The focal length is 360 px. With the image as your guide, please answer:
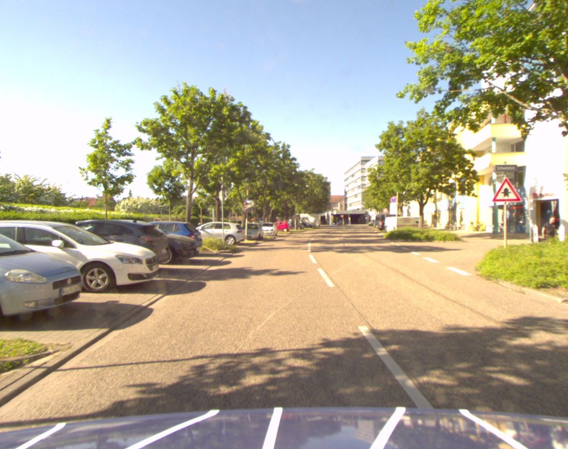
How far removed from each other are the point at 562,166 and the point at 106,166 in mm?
33578

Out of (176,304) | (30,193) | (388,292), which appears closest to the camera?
(176,304)

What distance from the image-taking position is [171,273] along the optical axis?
11.5m

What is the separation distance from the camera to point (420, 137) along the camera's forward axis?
28373 mm

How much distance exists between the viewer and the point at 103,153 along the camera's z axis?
1898 centimetres

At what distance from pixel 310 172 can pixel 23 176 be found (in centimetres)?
3806

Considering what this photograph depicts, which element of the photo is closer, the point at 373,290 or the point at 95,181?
the point at 373,290

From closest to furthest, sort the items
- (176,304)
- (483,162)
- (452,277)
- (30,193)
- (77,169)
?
(176,304) → (452,277) → (77,169) → (483,162) → (30,193)

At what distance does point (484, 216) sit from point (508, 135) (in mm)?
10241

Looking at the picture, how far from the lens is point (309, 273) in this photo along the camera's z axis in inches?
417

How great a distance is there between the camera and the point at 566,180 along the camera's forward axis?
2942cm

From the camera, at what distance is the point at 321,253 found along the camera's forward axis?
54.7 ft

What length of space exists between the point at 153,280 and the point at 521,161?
36.0 metres

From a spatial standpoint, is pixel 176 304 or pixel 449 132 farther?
pixel 449 132

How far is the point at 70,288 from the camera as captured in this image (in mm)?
5876

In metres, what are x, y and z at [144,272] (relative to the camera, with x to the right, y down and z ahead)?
(-3.10, 1.07, 7.97)

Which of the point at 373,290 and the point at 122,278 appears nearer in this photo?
the point at 122,278

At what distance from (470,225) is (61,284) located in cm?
4298

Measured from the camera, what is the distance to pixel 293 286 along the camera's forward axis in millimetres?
8746

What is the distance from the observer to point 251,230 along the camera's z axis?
30.0 meters

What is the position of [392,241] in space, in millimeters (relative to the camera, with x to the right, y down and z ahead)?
(7839, 1219, 26342)

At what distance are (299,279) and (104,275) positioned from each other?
4.71 metres

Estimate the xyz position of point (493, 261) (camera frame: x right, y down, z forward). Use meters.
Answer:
(5.78, 1.03, 10.11)
